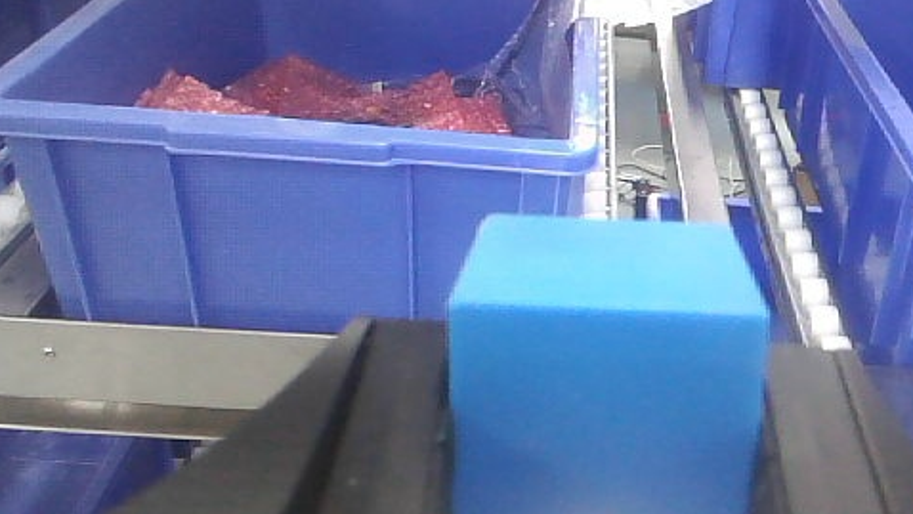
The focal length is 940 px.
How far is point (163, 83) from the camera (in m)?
0.73
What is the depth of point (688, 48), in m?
1.07
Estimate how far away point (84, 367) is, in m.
0.61
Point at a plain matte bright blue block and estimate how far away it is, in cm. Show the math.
Position in the image: (606, 415)
Edge pixels: (449, 395), (762, 405)
Apparent size = √((762 - 449)² + (405 - 395)²) = 313 px
Real size ≈ 3.3 cm
Distance from the camera = focal length × real size / apparent size = 940 × 3.3 / 313 = 9.9 cm
